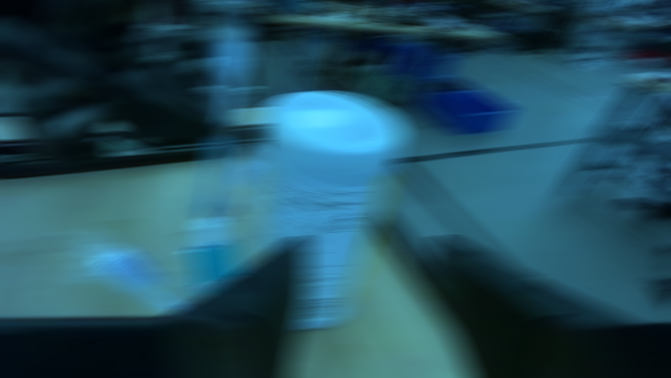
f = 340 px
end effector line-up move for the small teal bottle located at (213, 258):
Left: 127 mm and down: 114 mm
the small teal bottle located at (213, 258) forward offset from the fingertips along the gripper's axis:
177 mm
